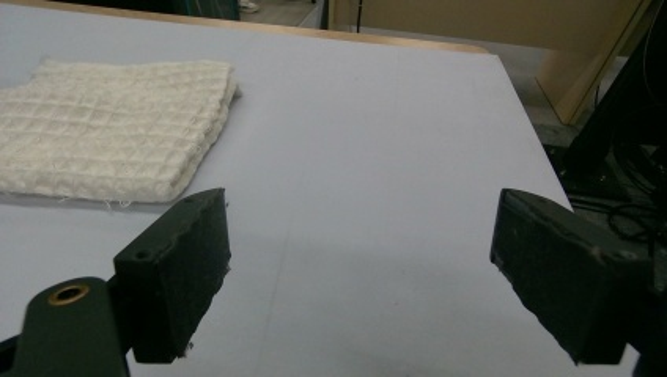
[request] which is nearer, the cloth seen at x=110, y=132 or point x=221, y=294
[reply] point x=221, y=294
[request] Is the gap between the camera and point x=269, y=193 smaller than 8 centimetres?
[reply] no
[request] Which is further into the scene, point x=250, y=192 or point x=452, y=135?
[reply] point x=452, y=135
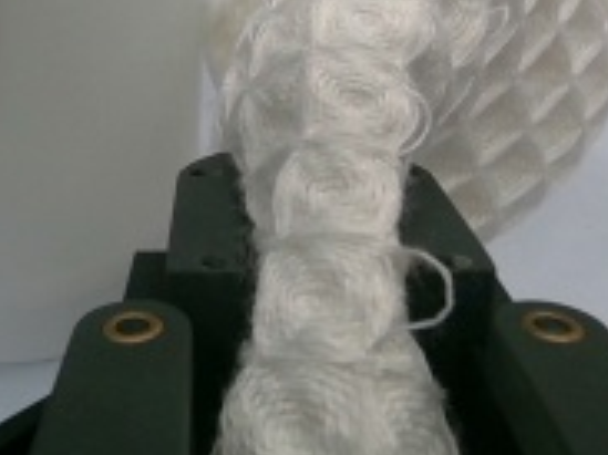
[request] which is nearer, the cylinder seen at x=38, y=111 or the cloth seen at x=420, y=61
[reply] the cloth
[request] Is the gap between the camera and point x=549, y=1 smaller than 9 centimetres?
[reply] no
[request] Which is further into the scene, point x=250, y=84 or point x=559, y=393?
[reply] point x=250, y=84
